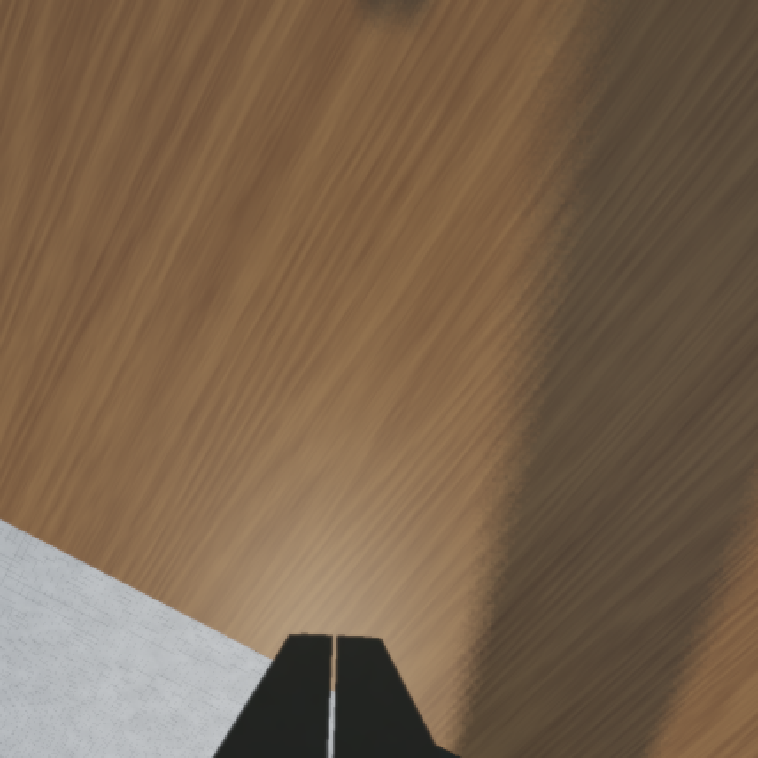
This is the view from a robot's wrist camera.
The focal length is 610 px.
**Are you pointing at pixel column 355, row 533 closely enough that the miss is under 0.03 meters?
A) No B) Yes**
A

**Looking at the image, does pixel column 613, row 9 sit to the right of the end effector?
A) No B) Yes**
B

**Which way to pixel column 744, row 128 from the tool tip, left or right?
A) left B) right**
B

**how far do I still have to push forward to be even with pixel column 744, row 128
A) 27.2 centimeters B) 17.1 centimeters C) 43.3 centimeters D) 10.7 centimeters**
D

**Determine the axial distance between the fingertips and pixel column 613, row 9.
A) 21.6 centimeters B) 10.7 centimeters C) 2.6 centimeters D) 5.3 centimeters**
B

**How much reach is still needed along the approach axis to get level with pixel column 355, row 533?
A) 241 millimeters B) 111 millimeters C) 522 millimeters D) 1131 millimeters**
B

